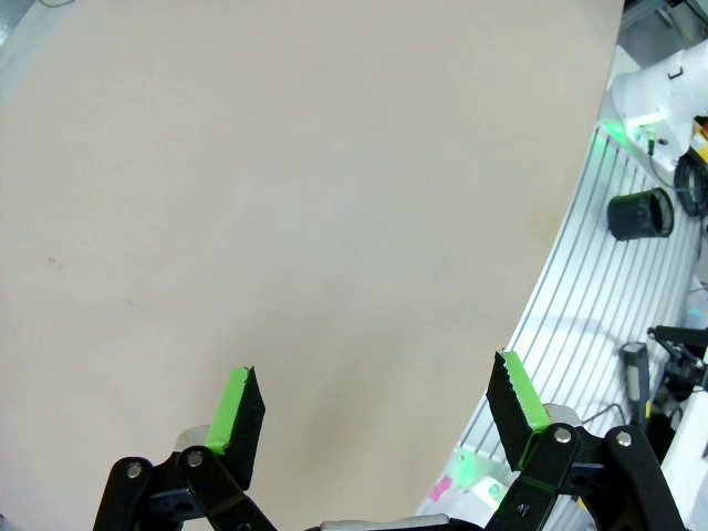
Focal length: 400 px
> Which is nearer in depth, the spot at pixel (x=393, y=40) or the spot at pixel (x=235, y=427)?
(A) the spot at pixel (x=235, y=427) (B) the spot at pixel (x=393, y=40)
A
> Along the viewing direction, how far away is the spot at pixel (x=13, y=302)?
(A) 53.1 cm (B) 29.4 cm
B
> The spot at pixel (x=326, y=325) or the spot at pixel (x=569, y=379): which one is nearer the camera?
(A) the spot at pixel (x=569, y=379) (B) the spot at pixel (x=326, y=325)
B
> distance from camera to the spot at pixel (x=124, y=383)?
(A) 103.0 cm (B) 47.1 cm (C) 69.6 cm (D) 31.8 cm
D
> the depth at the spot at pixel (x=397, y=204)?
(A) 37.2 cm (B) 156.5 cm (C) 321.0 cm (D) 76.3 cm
A
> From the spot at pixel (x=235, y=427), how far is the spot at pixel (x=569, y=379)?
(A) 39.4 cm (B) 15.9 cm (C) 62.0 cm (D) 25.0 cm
C
